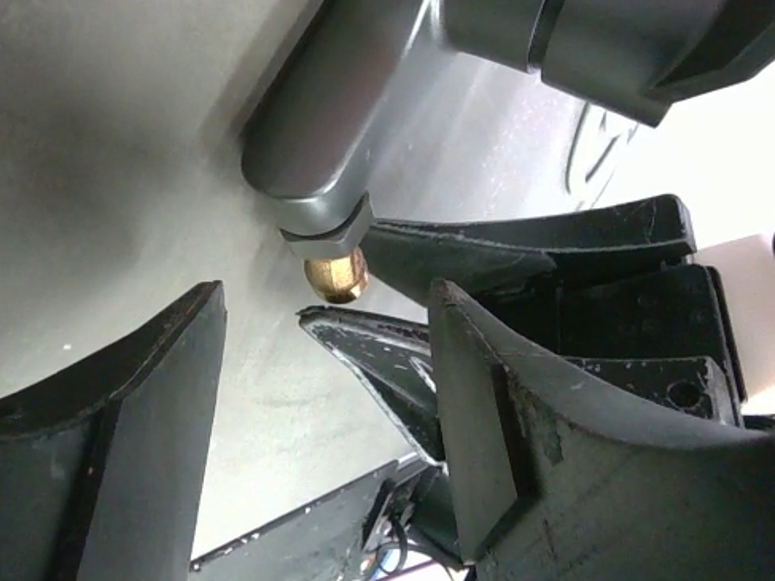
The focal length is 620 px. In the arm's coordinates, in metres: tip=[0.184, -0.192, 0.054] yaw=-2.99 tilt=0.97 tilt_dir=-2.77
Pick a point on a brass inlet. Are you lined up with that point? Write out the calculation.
Brass inlet: at (338, 279)
Going straight down, the gripper lands at: (197, 229)
Offset right in the picture ≈ 0.033 m
Offset up in the picture ≈ -0.033 m
Picture right, in the arm's axes = (cos(yaw), sin(yaw)) = (cos(-2.99), sin(-2.99)) = (-0.989, -0.151)
Picture up, in the arm's axes = (-sin(yaw), cos(yaw)) = (0.151, -0.989)
Move = offset right × picture right + offset up × picture up = 0.033 × (-0.989, -0.151) + (-0.033) × (0.151, -0.989) = (-0.038, 0.028) m
Goal = tip + move = (0.184, -0.192) + (-0.038, 0.028) = (0.146, -0.164) m
Length of the move = √((-0.038)² + 0.028²) = 0.047 m
Lined up (within 0.02 m)? 0.047 ≥ 0.02, so no
